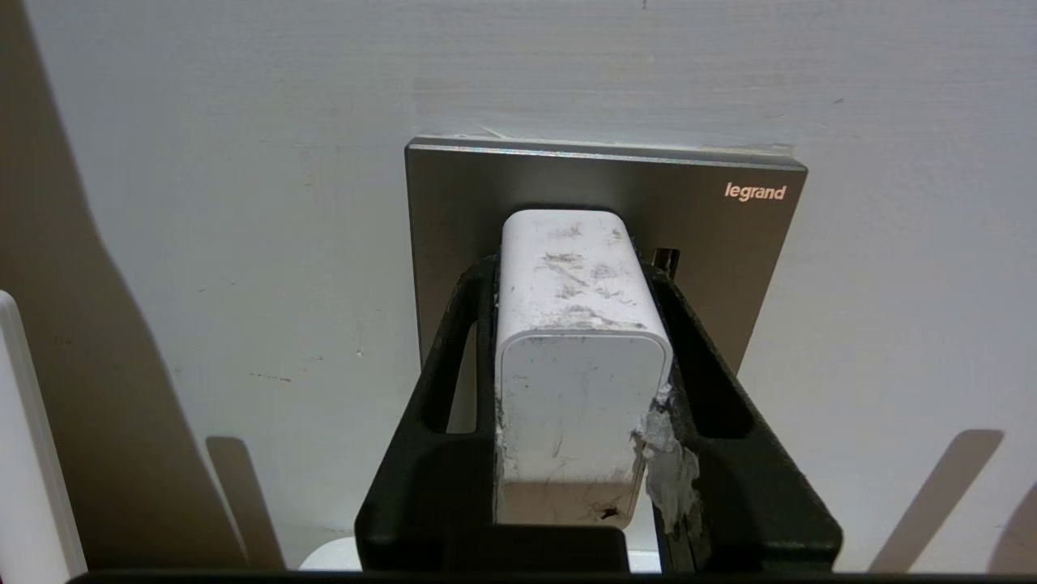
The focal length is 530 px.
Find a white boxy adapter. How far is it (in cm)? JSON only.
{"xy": [579, 341], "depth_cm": 8.7}
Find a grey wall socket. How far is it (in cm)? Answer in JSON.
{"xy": [728, 235], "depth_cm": 12.0}
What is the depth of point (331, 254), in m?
0.137
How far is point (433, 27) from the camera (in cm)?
10.8
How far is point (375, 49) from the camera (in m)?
0.110
